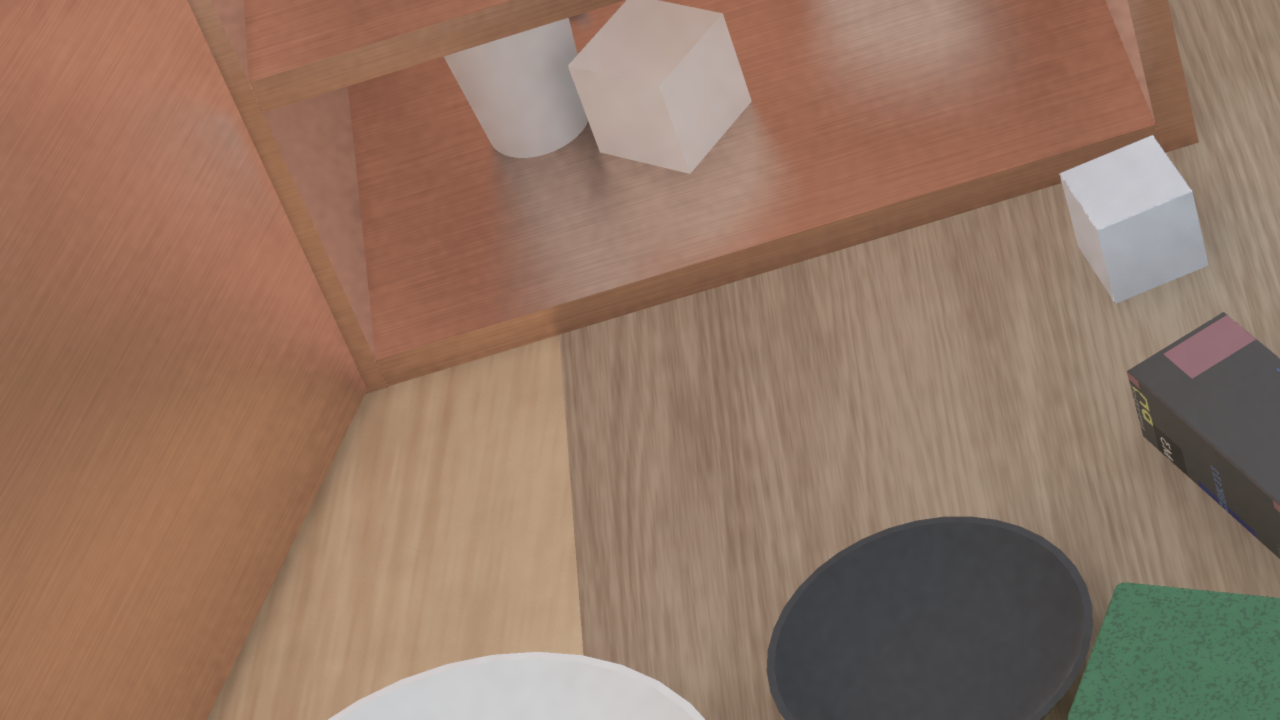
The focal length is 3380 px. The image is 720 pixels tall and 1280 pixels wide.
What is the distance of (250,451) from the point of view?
4.417ft

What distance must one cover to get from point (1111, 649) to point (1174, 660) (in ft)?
0.076

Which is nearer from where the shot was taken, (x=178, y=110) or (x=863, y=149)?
(x=178, y=110)

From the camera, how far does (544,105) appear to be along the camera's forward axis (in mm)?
1479

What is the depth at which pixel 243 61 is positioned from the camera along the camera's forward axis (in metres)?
1.329

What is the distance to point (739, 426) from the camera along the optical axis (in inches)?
53.53

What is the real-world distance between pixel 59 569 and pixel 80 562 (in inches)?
0.54

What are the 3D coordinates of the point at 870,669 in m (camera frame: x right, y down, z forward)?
(0.085, 0.114, 1.240)

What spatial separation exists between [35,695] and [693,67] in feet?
1.362

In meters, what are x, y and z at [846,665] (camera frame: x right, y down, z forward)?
(0.076, 0.112, 1.242)

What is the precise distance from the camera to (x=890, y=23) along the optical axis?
1497 mm

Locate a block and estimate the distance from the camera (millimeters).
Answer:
(1134, 219), 1326 millimeters

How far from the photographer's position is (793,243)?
4.643ft

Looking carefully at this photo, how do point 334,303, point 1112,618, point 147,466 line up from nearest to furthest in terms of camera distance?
point 1112,618, point 147,466, point 334,303

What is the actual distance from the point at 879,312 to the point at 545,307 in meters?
0.143

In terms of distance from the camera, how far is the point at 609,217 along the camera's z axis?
1.454 meters

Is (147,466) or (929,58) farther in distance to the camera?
(929,58)

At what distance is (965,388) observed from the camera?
1339 mm
